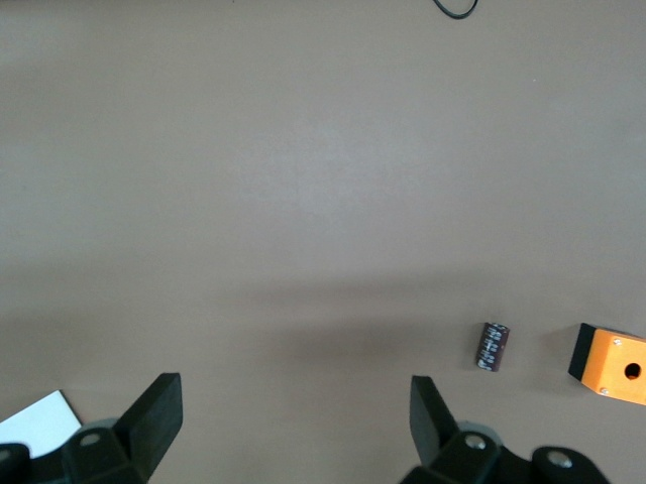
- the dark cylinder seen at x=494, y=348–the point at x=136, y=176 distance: 553 mm
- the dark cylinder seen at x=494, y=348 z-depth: 525 mm
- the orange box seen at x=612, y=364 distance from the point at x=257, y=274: 474 mm
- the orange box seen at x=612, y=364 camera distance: 484 mm
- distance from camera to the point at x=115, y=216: 562 mm
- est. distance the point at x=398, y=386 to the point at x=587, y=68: 509 mm
